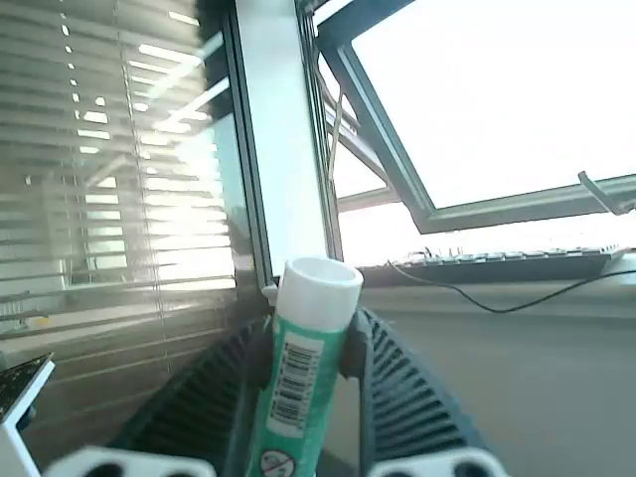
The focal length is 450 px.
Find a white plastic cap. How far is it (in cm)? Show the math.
Pixel: (319, 293)
Endpoints: (281, 284), (357, 303)
Span in the image = √((357 − 281)² + (303 − 284)²) = 78 px
Real span ≈ 2.1 cm
Depth = focal length × real span / span in the image = 450 × 2.1 / 78 = 12.1 cm
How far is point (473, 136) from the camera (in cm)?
81.7
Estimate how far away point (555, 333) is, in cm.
42.4
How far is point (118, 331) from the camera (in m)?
0.611
